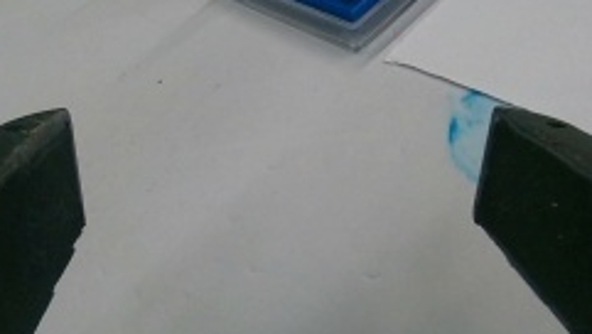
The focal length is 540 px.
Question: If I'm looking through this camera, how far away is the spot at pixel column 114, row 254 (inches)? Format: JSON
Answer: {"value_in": 7.2}

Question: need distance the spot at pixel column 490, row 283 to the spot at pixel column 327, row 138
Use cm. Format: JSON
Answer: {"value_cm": 7.4}

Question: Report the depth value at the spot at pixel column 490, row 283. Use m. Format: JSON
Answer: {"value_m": 0.152}

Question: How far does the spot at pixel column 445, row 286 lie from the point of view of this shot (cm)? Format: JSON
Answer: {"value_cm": 15.4}

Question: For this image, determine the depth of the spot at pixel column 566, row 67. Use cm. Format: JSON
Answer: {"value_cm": 19.3}

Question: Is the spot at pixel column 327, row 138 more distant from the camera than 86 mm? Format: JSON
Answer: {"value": true}

